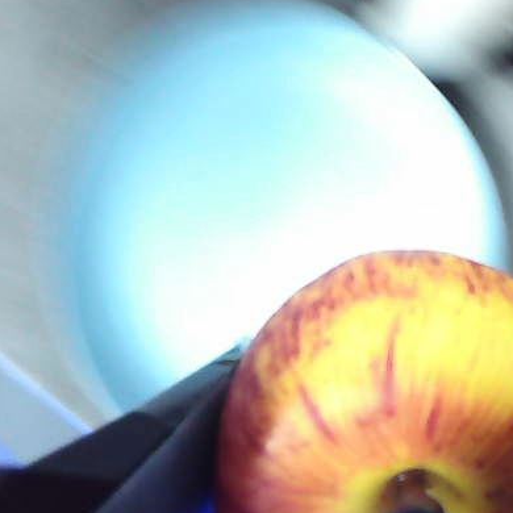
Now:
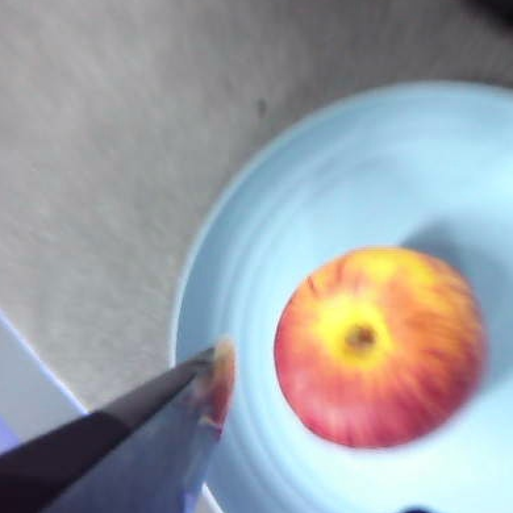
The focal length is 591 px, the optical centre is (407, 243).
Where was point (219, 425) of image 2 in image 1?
on the gripper
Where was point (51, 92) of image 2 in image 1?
out of view
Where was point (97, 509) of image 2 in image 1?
on the gripper
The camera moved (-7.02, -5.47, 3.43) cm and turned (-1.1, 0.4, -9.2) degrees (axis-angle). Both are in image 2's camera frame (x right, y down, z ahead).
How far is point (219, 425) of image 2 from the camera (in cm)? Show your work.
Same point in image 1: it moves with the camera, so can't triangulate
Estimated depth ≈ 12.3 cm
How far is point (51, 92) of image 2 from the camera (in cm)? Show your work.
Same point in image 1: out of view, so can't triangulate
Estimated depth ≈ 28.0 cm
